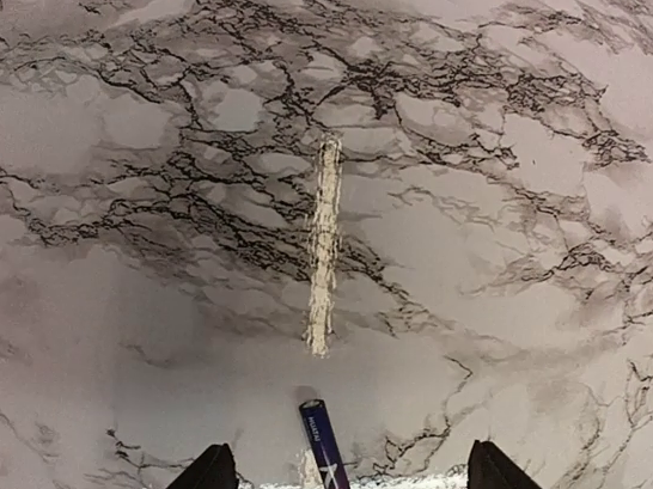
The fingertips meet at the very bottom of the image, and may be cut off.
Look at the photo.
1. Is the battery within 1 cm of the gripper's line of approach? Answer yes or no.
no
2. Compute the depth of the battery in camera coordinates. In centimeters, please. Number only.
15.0
